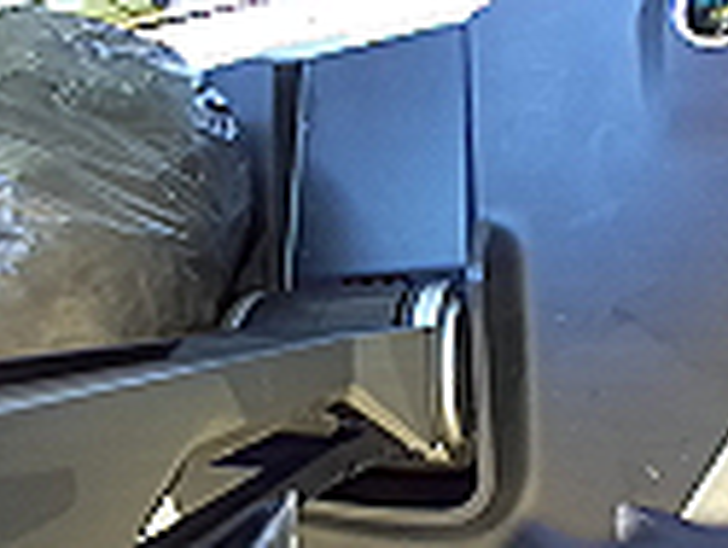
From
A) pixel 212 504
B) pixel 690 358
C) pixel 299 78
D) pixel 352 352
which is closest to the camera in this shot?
pixel 212 504

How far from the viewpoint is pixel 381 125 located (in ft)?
1.642

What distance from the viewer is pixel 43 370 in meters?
0.197

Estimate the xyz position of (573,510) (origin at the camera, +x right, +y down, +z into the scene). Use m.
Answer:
(0.144, 0.163, 0.356)

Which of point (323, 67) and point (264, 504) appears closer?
point (264, 504)

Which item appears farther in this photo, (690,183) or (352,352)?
(690,183)

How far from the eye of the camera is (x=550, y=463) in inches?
14.29

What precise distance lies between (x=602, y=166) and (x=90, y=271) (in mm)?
350

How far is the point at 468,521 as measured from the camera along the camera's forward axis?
1.204 feet

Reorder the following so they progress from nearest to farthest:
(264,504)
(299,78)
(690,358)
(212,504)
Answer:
(264,504) < (212,504) < (690,358) < (299,78)

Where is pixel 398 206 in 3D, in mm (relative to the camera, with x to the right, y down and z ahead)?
(33, -62, 484)

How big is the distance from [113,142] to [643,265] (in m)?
0.364

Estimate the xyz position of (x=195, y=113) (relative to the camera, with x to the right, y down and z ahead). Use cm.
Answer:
(-12.7, -12.1, 40.1)

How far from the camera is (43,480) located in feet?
0.376

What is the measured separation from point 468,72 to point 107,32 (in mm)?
274

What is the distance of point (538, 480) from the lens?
1.194 feet

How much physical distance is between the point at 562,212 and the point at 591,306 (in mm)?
72

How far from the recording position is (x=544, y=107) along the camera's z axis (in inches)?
15.81

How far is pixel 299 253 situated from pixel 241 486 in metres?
0.321

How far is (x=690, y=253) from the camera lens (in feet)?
1.154

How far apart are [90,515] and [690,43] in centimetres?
43.4

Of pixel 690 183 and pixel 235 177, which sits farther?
pixel 235 177

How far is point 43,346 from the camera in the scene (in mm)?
301
